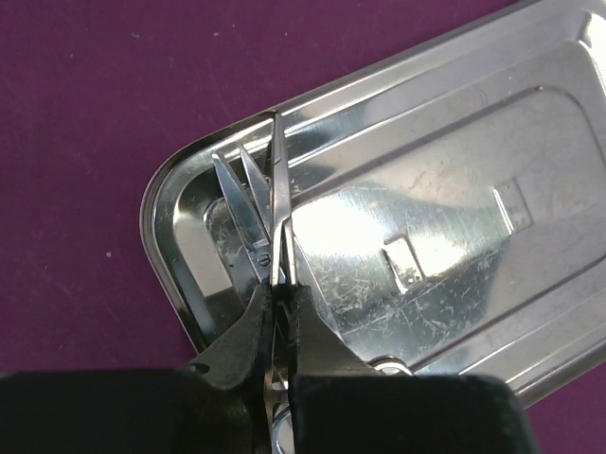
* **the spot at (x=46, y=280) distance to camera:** 142mm.
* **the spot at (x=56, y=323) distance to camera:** 143mm.
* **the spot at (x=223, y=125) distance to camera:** 152mm.
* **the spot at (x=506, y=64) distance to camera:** 170mm.
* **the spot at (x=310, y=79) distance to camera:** 157mm.
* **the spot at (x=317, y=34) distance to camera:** 157mm.
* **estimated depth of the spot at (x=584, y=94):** 176mm.
